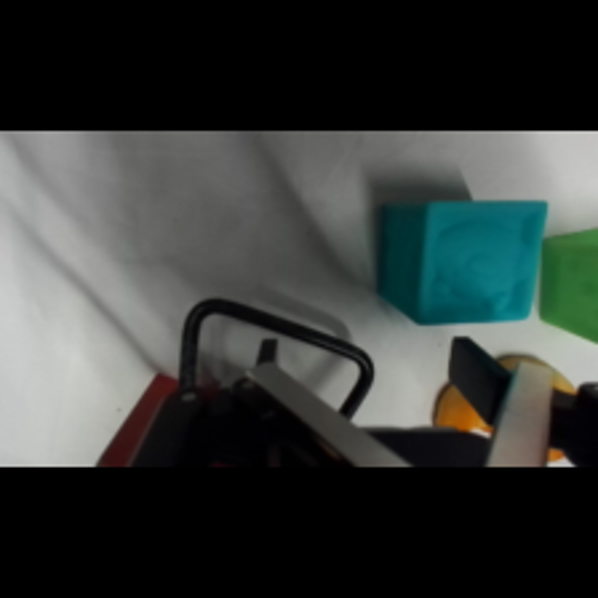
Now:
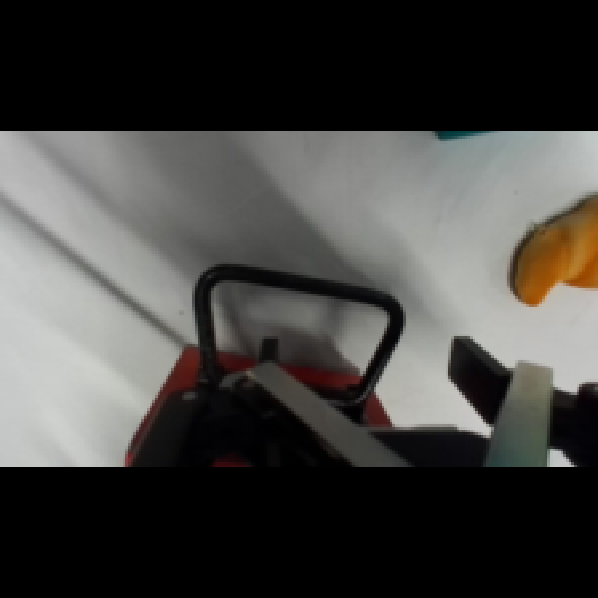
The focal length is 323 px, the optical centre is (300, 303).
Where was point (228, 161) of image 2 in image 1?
[186, 289]
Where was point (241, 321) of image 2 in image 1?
hidden
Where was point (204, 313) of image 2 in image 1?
moved
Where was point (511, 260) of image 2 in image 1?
[434, 402]
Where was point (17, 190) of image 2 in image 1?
out of view
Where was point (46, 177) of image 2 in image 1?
[8, 280]
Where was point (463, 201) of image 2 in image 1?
[394, 347]
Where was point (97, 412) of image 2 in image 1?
out of view
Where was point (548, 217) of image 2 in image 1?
hidden
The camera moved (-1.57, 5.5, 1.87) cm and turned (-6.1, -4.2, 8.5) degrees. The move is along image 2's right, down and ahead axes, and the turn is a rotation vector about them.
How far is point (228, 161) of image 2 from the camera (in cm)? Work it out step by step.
In image 1: (186, 289)
Lens distortion: small
Corrected for the turn = (186, 289) rotated by (6.1, 4.2, -8.5) degrees = (208, 270)
Disparity in y = 270 - 161 = 109 px
Pixels from centre = 270 - 303 = -33 px
Depth = (focal length × move down - pixels from centre × move ahead) / disparity = (323 × 5.5 - (-33) × 1.87) / 109 = (1776.5 - (-61.71)) / 109 = 1838.21 / 109 = 16.9 cm
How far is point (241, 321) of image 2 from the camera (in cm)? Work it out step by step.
In image 1: hidden, so can't triangulate
Depth by eye ≈ 20.0 cm
